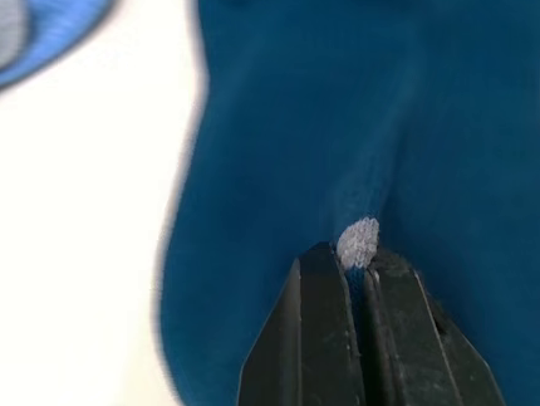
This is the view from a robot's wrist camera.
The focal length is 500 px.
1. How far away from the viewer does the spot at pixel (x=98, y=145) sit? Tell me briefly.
It's roughly 0.176 metres from the lens.
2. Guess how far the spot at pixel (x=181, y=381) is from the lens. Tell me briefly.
The camera is 0.116 metres from the spot at pixel (x=181, y=381).
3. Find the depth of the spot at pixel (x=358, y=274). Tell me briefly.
The depth is 0.080 metres.
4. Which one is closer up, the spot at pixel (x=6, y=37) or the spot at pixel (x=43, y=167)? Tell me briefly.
Should be the spot at pixel (x=43, y=167).
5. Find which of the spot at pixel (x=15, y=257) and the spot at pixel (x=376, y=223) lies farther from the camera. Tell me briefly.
That would be the spot at pixel (x=15, y=257).
